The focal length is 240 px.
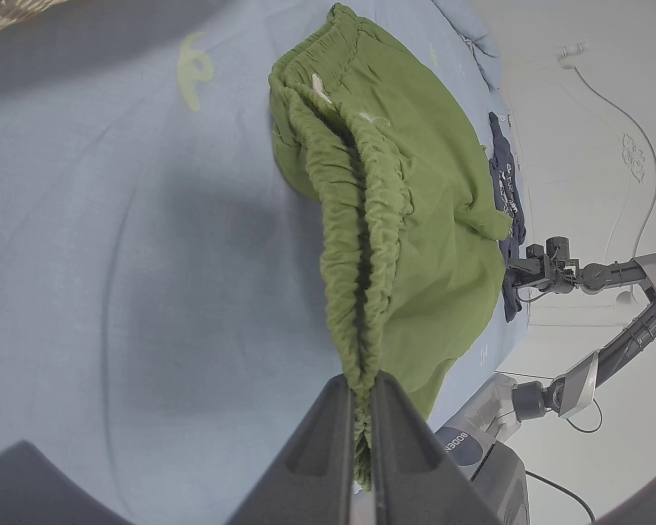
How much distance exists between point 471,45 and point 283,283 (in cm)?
102.6

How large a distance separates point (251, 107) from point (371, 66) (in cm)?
11.6

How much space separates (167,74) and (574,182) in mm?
1256

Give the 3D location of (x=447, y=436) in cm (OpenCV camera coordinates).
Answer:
(14.4, 22.3, 24.5)

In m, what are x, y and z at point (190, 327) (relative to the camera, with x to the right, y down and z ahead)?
(-0.064, 0.030, 0.105)

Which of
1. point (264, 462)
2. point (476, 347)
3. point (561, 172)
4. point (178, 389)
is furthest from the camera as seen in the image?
point (561, 172)

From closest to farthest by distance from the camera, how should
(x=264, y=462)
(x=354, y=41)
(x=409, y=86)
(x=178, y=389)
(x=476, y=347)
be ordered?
(x=178, y=389) → (x=264, y=462) → (x=354, y=41) → (x=409, y=86) → (x=476, y=347)

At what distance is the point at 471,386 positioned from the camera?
0.336 m

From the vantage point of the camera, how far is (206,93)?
109 mm

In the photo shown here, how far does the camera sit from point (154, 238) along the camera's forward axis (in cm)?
9.7

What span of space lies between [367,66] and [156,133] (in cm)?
16.7

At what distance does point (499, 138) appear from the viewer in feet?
1.839

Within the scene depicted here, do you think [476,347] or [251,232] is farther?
[476,347]

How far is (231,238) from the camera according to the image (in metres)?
0.120

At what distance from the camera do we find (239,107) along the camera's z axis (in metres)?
0.122

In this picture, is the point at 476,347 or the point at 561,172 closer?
the point at 476,347

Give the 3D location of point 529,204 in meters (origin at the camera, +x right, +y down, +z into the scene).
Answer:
(0.869, -0.252, 0.823)

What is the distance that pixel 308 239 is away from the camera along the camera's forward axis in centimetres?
15.1

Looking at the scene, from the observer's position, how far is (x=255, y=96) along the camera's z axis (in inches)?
5.03

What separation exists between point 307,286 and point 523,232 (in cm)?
84.0

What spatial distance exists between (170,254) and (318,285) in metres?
0.086

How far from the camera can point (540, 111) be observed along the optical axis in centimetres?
76.9

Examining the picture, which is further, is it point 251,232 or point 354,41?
point 354,41
